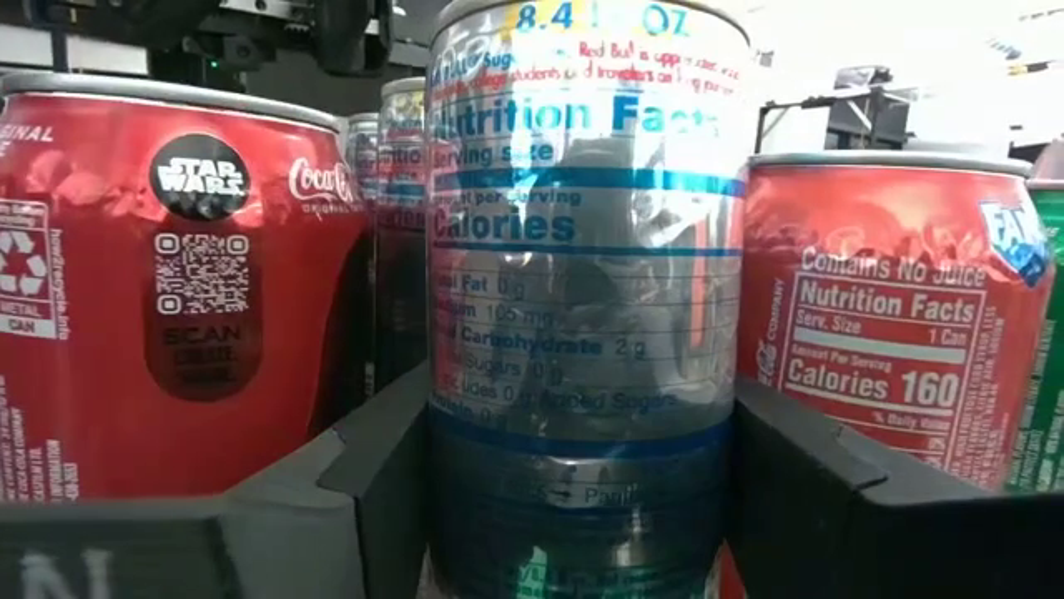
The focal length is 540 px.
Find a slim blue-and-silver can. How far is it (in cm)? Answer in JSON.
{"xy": [581, 250], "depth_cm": 6.9}
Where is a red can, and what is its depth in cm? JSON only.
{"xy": [891, 316], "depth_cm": 9.3}
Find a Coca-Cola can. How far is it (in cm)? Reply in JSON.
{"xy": [175, 285], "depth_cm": 8.0}
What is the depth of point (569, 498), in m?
0.071
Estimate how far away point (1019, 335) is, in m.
0.095
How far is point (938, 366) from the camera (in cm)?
9.3
